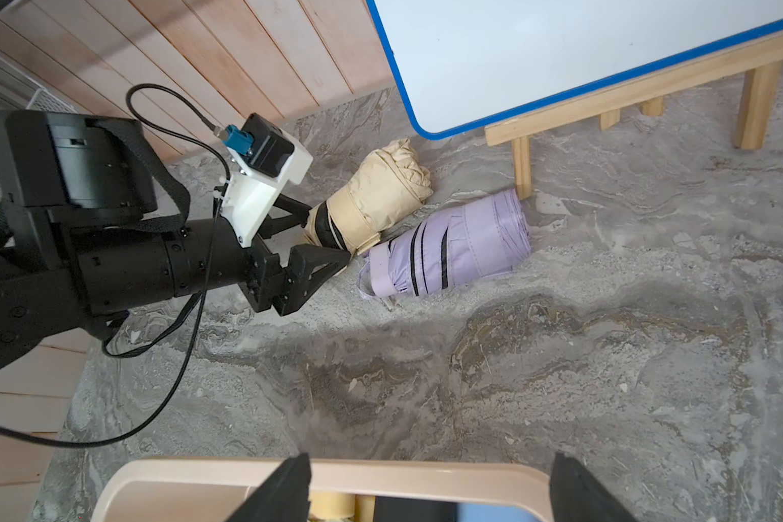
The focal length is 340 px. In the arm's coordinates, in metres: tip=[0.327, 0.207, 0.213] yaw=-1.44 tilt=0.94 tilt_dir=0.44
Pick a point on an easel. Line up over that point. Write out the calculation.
Easel: at (521, 162)
Spot straight below the gripper: (486, 464)
Offset right in the image ≈ 0.021 m
Offset up in the image ≈ 0.226 m
Image right, in the arm's axes = (cos(yaw), sin(yaw)) = (cos(-1.44), sin(-1.44)) = (0.130, -0.991)
Image up, in the arm's axes = (-sin(yaw), cos(yaw)) = (0.991, 0.130)
Move = offset right · image right + offset up · image up = 0.021 · (0.130, -0.991) + 0.226 · (0.991, 0.130) = (0.227, 0.009) m
New position = tip + move = (0.327, 0.207) + (0.227, 0.009) = (0.554, 0.216) m
Distance to move = √(0.227² + 0.009²) = 0.227 m
Already lined up (within 0.02 m)? 0.227 ≥ 0.02, so no
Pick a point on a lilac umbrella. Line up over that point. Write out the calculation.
Lilac umbrella: at (455, 245)
Spot straight below the gripper: (486, 464)
Offset right in the image ≈ -0.044 m
Offset up in the image ≈ 0.160 m
Image right, in the arm's axes = (cos(yaw), sin(yaw)) = (cos(-1.44), sin(-1.44)) = (0.130, -0.991)
Image up, in the arm's axes = (-sin(yaw), cos(yaw)) = (0.991, 0.130)
Move = offset right · image right + offset up · image up = -0.044 · (0.130, -0.991) + 0.160 · (0.991, 0.130) = (0.153, 0.064) m
New position = tip + move = (0.327, 0.207) + (0.153, 0.064) = (0.480, 0.271) m
Distance to move = √(0.153² + 0.064²) = 0.166 m
Already lined up (within 0.02 m)? 0.166 ≥ 0.02, so no
